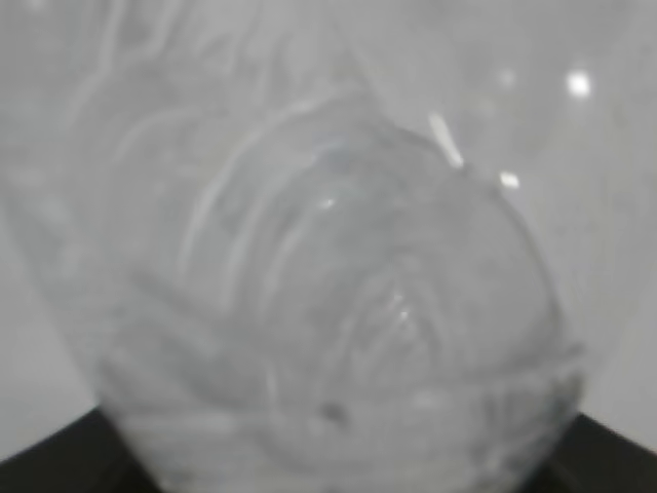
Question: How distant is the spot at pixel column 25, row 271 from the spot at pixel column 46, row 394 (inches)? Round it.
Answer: 3 in

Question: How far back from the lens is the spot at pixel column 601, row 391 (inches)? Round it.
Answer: 11 in

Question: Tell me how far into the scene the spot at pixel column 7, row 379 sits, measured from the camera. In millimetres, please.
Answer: 270 mm

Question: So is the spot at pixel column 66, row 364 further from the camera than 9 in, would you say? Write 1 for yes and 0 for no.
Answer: 1

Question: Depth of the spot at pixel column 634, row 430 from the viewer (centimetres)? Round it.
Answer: 28 cm

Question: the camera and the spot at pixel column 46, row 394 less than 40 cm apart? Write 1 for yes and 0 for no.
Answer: 1

